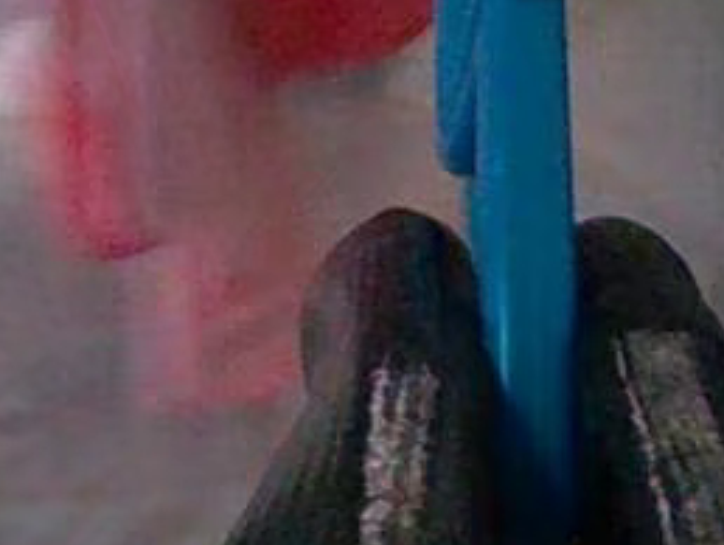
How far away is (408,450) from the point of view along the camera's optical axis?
0.215ft

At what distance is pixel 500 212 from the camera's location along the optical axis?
0.251 feet

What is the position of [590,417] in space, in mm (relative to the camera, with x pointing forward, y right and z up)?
(71, 14, -9)

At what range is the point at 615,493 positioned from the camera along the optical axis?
2.61 inches

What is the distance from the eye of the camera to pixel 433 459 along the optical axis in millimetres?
65

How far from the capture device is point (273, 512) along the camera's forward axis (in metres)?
0.066

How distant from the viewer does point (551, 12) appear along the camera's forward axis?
81 mm

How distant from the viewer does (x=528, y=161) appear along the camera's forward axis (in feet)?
0.254

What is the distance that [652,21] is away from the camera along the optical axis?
2.966 ft

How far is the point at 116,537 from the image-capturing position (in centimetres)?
77.5
